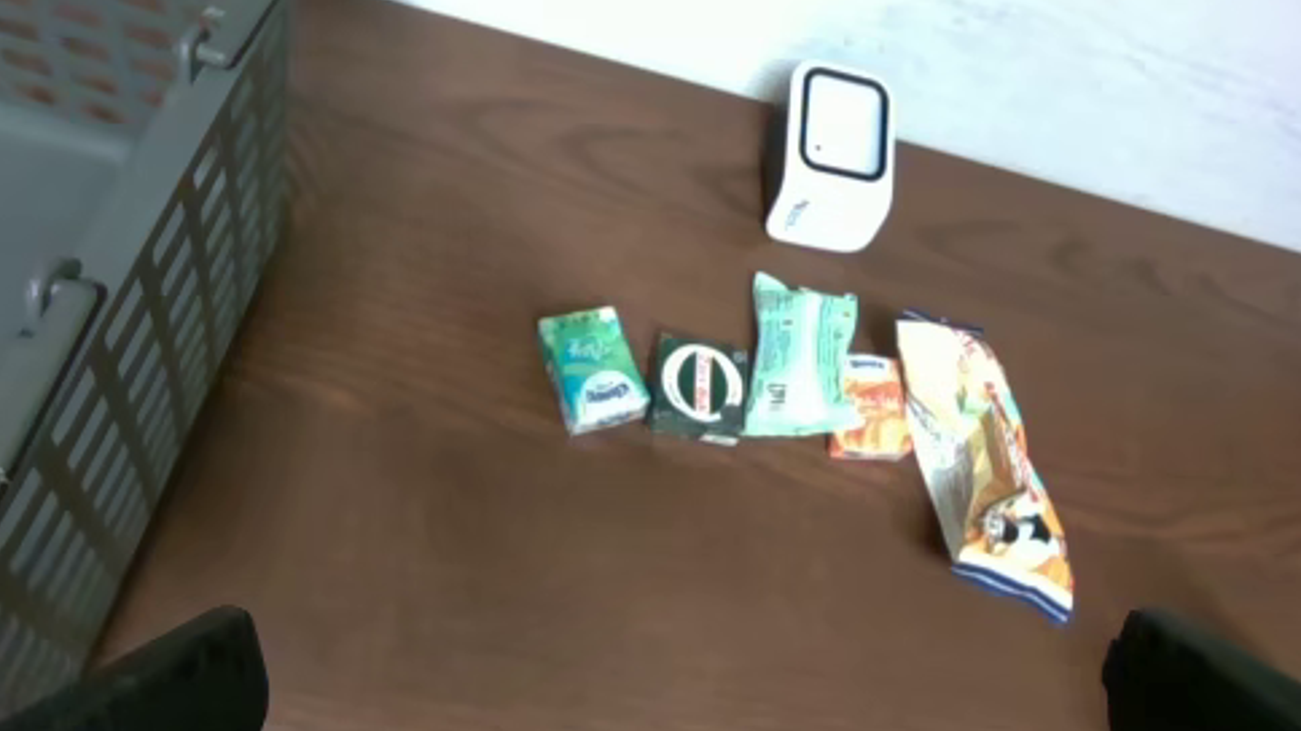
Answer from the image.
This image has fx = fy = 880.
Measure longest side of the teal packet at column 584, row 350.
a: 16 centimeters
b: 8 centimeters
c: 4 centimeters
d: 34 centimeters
b

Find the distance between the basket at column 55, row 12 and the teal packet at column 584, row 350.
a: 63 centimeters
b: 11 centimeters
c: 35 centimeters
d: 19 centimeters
c

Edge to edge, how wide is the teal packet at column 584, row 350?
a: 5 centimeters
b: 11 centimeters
a

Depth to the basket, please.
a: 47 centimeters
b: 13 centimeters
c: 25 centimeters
a

